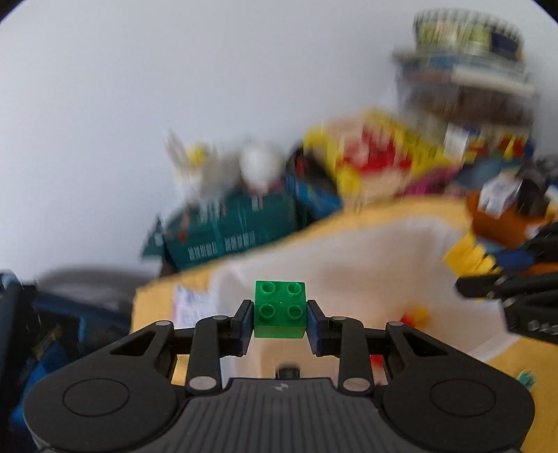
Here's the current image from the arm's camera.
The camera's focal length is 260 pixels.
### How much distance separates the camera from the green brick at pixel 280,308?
5.4 inches

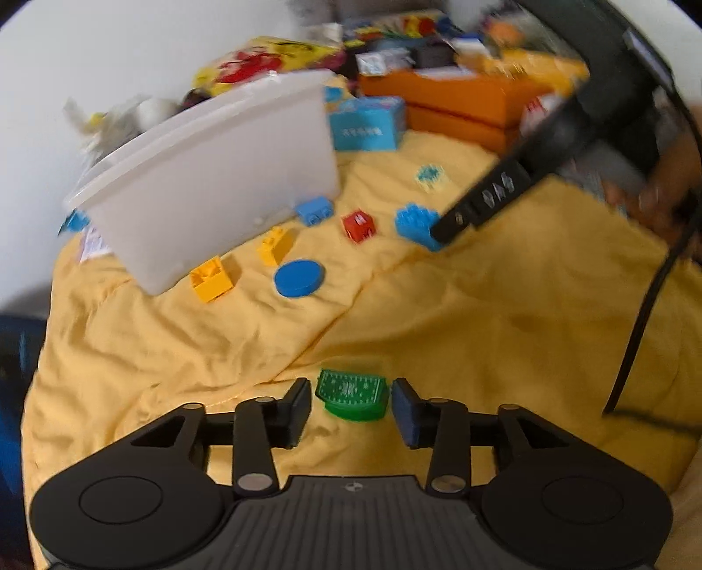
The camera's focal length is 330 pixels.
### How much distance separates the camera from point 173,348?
9.2 inches

